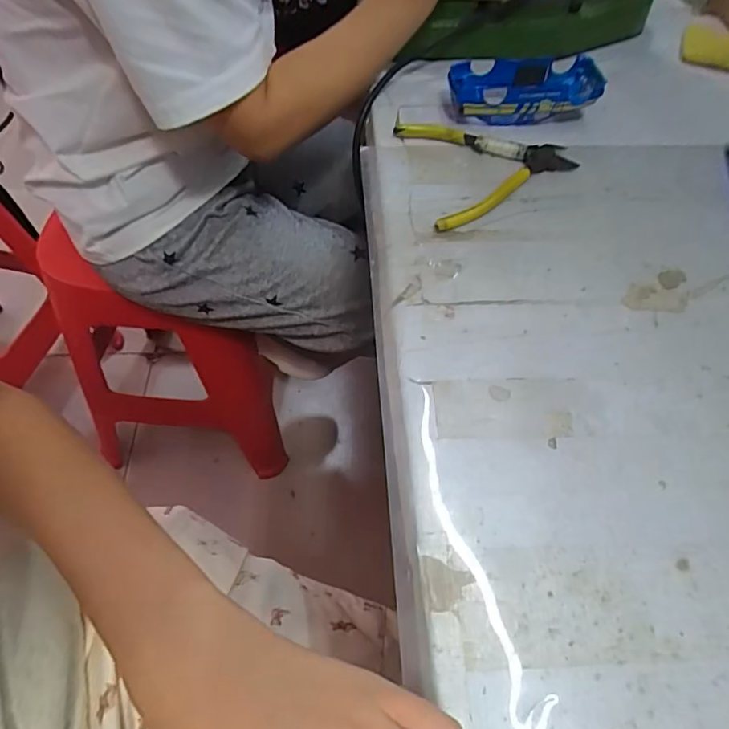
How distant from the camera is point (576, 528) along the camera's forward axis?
267 mm

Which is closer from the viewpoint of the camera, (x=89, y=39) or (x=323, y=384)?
(x=89, y=39)

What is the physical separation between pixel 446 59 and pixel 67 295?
0.59 m

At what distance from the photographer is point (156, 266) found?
61.4 cm

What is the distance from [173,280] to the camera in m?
0.63

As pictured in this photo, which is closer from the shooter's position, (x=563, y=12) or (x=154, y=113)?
(x=154, y=113)

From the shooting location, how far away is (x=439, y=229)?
39.4 centimetres

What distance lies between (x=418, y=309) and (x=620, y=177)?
23.8 cm

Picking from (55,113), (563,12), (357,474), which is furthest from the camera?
(357,474)

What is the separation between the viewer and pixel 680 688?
0.23 metres

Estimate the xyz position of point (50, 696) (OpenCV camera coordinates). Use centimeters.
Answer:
(-18.8, 19.9, 31.6)

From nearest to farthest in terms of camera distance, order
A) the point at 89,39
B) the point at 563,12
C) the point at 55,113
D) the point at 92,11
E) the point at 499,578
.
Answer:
the point at 499,578
the point at 92,11
the point at 89,39
the point at 55,113
the point at 563,12

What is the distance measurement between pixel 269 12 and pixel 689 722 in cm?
73.0

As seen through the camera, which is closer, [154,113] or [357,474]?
[154,113]

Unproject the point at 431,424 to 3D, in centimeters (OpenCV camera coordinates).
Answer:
(3.8, 3.4, 30.1)

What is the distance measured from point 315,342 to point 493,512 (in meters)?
0.47

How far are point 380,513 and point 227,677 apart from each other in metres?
0.89

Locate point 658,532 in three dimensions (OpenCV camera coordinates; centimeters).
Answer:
(14.9, 8.5, 26.8)

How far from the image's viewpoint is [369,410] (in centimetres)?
112.3

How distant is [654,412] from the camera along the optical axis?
30.9cm

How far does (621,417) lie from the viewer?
30.6 centimetres

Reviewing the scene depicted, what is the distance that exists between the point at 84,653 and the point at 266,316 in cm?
39.9

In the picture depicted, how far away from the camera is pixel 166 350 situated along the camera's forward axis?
126.0 cm
